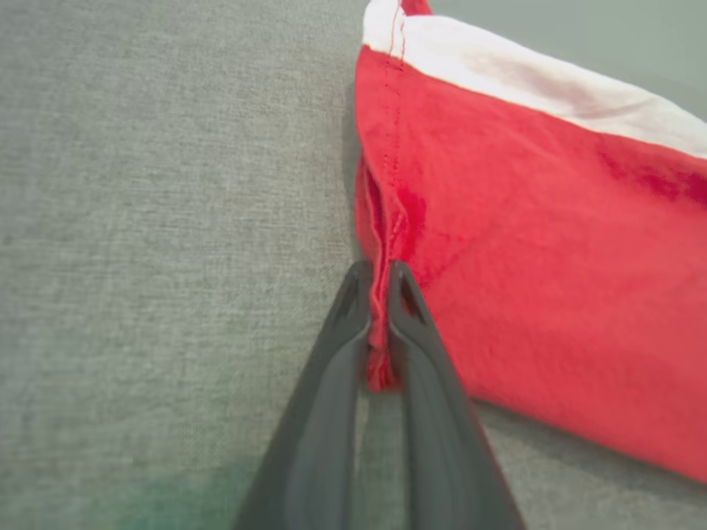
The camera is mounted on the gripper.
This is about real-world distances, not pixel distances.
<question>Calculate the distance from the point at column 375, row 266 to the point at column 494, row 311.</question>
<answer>39 millimetres</answer>
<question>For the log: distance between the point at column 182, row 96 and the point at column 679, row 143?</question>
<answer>210 millimetres</answer>
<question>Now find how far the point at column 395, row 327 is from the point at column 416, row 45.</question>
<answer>119 millimetres</answer>
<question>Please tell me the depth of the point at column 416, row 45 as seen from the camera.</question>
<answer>139 millimetres</answer>
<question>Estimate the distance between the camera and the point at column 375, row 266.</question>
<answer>97 millimetres</answer>
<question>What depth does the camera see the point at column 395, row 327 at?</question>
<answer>80 millimetres</answer>
